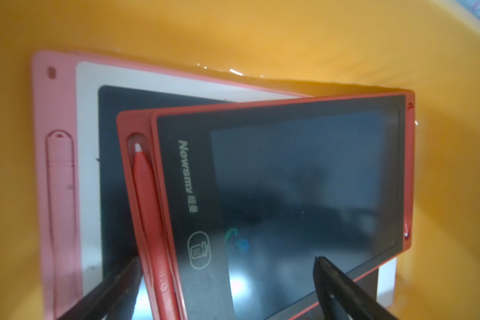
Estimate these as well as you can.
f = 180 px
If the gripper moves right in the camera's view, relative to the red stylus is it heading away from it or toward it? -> away from it
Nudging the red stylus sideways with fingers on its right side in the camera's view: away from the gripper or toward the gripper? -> away from the gripper
